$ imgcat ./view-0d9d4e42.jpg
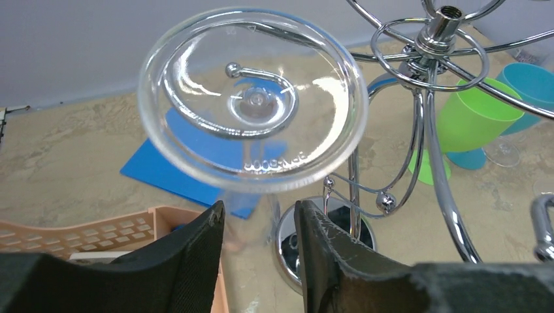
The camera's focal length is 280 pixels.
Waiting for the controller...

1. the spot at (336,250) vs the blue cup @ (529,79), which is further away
blue cup @ (529,79)
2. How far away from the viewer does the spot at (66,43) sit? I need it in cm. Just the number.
47.4
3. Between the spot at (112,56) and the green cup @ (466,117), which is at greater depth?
spot at (112,56)
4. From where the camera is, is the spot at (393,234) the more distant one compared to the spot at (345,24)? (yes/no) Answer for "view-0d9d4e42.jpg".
no
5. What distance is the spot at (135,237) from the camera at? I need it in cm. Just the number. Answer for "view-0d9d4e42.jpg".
36.4
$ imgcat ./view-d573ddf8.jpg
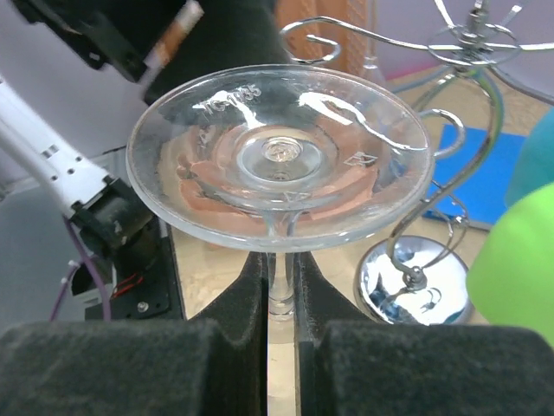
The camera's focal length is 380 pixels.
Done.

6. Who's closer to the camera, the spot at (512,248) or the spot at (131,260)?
spot at (512,248)
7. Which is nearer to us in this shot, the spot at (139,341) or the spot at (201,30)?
spot at (139,341)
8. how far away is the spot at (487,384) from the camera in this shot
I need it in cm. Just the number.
3.0
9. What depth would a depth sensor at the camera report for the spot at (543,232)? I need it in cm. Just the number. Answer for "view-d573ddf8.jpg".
21.6
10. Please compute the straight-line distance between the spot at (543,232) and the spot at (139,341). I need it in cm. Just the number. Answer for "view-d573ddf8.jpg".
25.0
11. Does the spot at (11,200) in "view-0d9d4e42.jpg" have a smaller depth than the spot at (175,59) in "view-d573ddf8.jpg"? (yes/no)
no
